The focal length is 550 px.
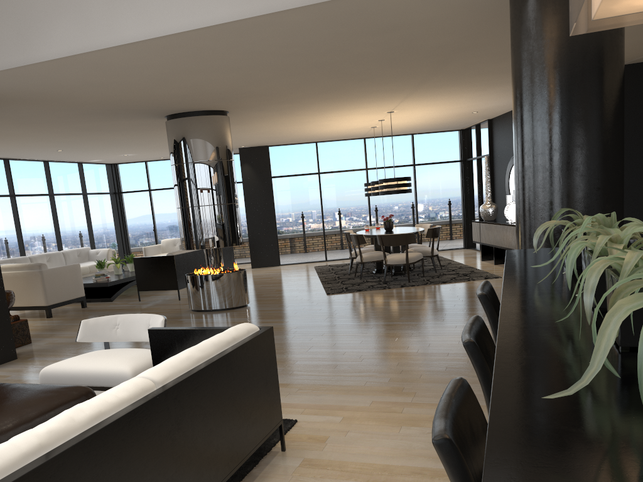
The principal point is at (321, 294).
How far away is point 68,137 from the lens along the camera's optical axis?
8758 mm

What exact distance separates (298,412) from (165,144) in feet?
27.3

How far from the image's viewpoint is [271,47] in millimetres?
4709

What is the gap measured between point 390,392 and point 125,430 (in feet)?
7.99

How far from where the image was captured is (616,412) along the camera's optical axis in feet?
2.76

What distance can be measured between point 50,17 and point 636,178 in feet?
21.8

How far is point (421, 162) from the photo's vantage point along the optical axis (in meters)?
12.8

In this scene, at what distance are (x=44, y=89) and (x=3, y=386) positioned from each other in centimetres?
345

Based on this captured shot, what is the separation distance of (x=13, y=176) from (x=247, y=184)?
184 inches

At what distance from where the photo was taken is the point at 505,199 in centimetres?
1078

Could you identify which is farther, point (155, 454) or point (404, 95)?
point (404, 95)

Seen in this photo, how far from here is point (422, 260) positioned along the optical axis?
914 cm

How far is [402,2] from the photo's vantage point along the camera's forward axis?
12.8 ft

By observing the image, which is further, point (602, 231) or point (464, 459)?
point (602, 231)

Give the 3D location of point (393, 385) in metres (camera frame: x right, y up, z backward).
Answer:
(0.54, -0.69, -4.20)

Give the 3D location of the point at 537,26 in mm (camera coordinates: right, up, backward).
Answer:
(1407, 1740, -3604)

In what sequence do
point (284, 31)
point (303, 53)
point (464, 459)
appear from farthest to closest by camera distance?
1. point (303, 53)
2. point (284, 31)
3. point (464, 459)

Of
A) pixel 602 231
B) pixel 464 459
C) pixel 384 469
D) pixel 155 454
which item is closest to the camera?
pixel 464 459

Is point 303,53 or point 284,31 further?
point 303,53

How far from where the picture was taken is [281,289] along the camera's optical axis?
934 centimetres

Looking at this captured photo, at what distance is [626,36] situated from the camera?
538cm

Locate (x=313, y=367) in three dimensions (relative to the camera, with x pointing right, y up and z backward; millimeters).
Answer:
(-68, -638, -4816)

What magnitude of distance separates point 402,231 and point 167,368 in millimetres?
7626
